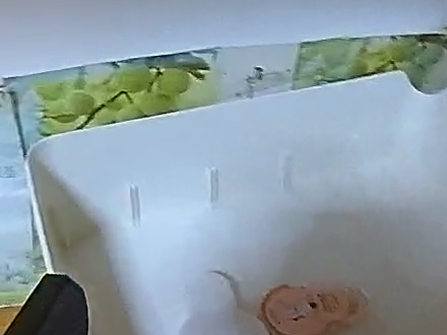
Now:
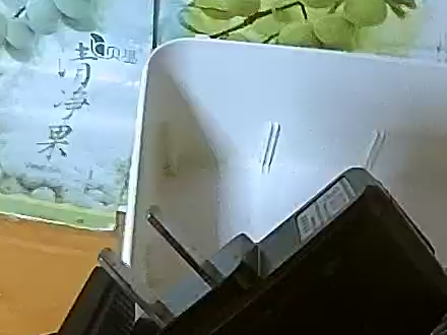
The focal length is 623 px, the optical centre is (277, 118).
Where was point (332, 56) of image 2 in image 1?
[161, 118]
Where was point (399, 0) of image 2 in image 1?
[196, 67]
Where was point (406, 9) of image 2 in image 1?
[203, 72]
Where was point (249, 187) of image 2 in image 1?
[128, 240]
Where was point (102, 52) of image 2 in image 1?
out of view
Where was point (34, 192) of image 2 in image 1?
out of view
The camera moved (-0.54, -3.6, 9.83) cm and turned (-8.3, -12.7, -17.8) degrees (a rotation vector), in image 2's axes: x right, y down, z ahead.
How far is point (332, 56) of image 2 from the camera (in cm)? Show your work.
Match in image 1: (161, 118)
Lens distortion: small
With the camera's turn undone = (161, 118) rotated by (8.3, 12.7, 17.8) degrees = (317, 15)
Shift in y = 15 − 56 = -41 px
Pixels from centre = 15 − 118 = -103 px
Depth = (focal length × move down − pixels from centre × move ahead) / shift = (623 × (-3.6) − (-103) × 9.83) / (-41) = (-2242.8 − (-1012.49)) / (-41) = -1230.31 / (-41) = 30.0 cm
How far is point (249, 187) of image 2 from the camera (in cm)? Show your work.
Match in image 1: (128, 240)
Lens distortion: too large to triangulate
Estimated depth ≈ 34.1 cm
